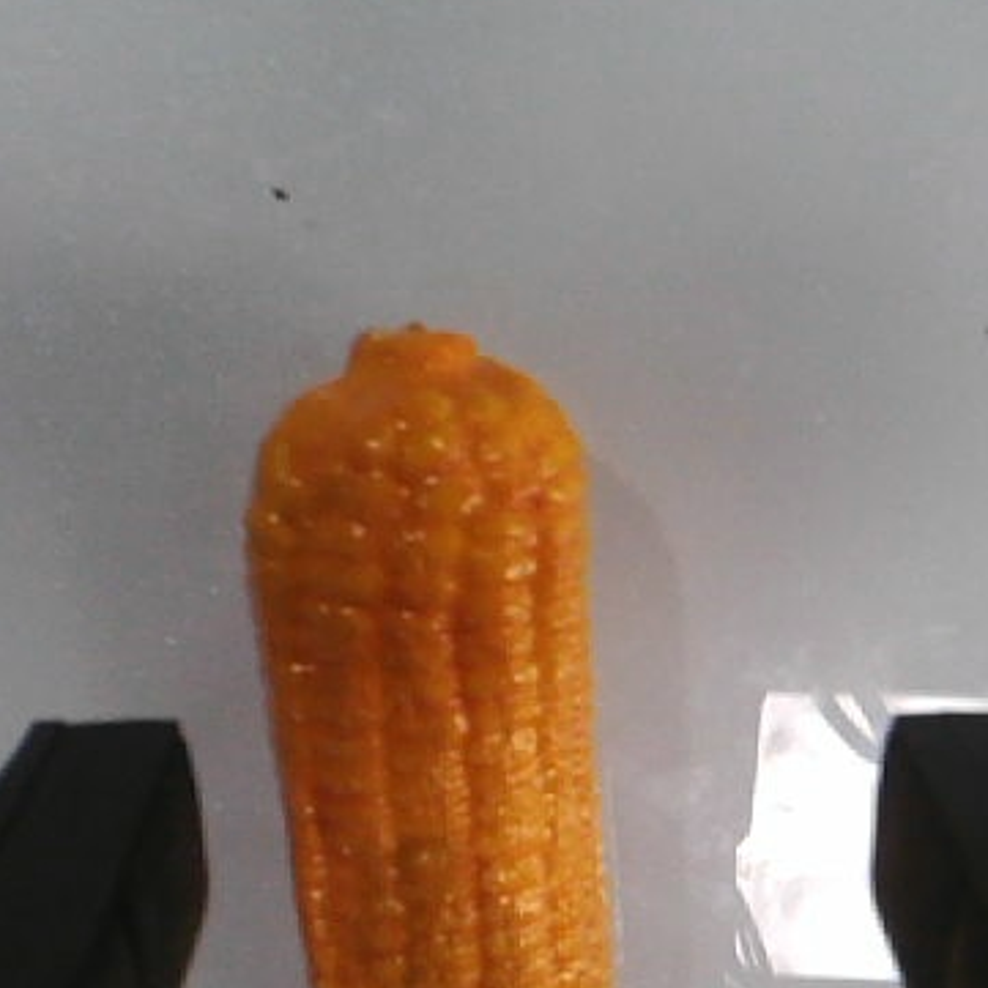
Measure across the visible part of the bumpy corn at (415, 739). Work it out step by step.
True size ≈ 3.9 cm
Opposite edges: (278, 747), (592, 730)
Apparent size = √((592 - 278)² + (747 - 730)²) = 314 px
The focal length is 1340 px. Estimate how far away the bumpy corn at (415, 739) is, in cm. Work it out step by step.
Distance = focal length · true size / apparent size = 1340 · 3.9 / 314 = 16.6 cm
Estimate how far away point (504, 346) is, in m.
0.205
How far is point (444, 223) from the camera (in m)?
0.205
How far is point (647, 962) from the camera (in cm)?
21.1
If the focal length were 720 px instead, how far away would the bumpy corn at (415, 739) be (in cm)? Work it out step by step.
Distance = focal length · true size / apparent size = 720 · 3.9 / 314 = 8.9 cm
